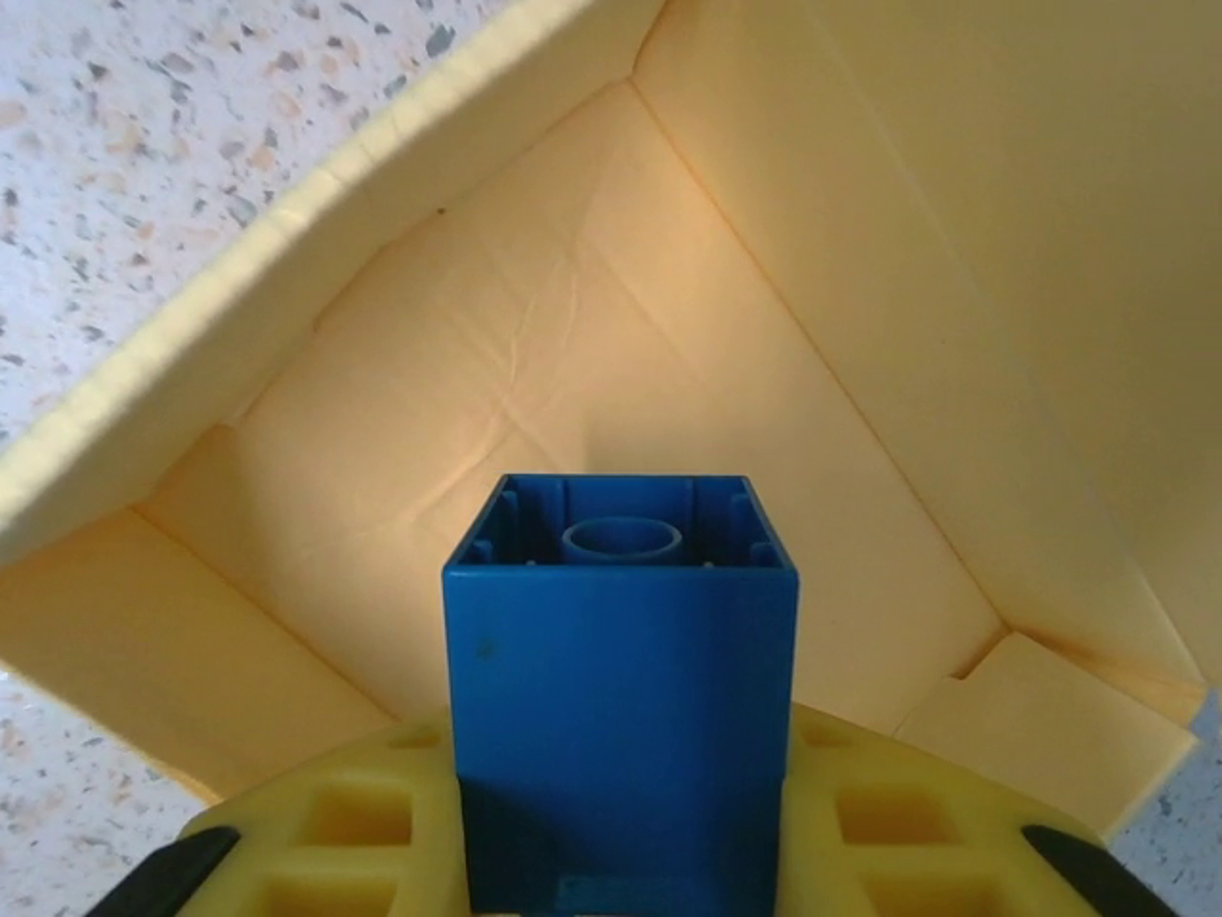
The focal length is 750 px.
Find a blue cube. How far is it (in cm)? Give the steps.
Position in the image: (621, 610)
Edge pixels: (451, 696), (789, 696)
Span in pixels = 789 − 451 = 338 px
Real span ≈ 3.0 cm
Depth = focal length × real span / span in pixels = 750 × 3.0 / 338 = 6.7 cm
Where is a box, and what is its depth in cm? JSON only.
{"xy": [875, 256], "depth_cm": 10.6}
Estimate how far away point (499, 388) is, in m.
0.12
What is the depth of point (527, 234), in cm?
11.9
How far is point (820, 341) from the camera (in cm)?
13.5
